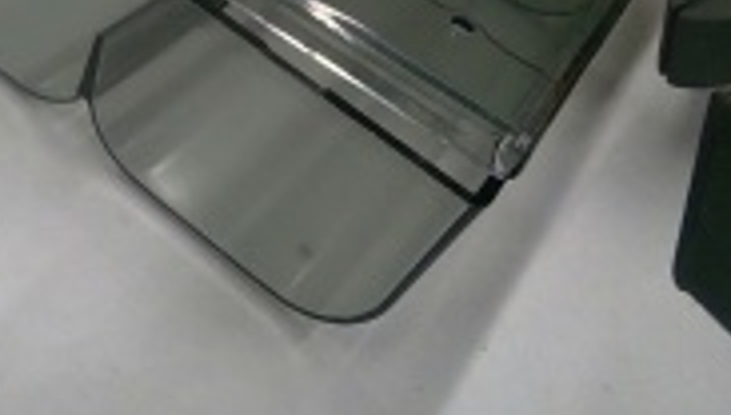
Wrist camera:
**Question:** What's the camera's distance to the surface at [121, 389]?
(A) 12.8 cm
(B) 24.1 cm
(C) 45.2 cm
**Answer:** A

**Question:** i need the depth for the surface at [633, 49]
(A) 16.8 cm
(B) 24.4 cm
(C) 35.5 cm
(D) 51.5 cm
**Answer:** B

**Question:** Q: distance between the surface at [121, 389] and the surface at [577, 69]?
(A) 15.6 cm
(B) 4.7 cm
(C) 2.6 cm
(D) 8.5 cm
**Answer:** D

